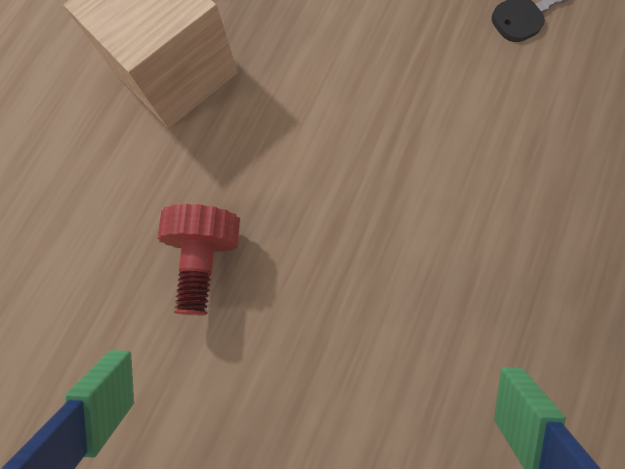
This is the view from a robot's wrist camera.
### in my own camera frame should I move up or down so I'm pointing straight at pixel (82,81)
Up.

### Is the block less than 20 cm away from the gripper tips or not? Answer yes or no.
Yes.

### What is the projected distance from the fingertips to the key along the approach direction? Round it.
17 cm.

